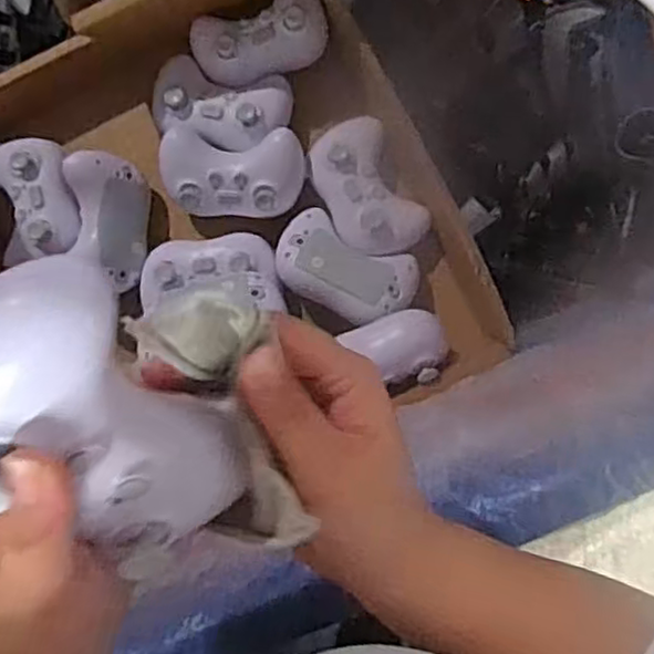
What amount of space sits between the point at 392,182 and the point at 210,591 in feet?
1.165

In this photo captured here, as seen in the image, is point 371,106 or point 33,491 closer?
point 33,491

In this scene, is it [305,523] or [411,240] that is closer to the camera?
[305,523]

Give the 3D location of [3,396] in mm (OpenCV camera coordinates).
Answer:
(-84, 18, 195)

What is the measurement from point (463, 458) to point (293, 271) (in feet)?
0.781

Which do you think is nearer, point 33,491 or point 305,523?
point 33,491

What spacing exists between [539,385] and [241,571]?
0.716 ft

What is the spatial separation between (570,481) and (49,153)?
1.538ft

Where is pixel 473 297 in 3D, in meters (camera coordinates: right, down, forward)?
(0.116, -0.024, 0.585)

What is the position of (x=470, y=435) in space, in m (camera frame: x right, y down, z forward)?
(0.075, 0.055, 0.386)

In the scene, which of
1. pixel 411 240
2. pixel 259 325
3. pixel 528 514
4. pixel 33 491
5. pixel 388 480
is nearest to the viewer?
pixel 33 491

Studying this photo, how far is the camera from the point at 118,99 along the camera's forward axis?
24.74 inches

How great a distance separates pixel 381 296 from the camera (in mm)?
562

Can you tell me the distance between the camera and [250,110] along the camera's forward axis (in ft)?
1.862

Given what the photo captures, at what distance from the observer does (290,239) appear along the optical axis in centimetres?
57.6

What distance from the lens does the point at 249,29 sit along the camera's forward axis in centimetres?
58.7

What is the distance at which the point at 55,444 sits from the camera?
0.648 ft

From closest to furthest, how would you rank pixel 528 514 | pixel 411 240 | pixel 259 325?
pixel 259 325, pixel 528 514, pixel 411 240

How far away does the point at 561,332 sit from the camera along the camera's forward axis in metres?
0.558

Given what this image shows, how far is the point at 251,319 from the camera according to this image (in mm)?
226

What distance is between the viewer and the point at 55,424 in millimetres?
194

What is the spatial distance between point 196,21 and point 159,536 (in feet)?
1.600

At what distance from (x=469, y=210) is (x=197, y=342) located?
0.419m
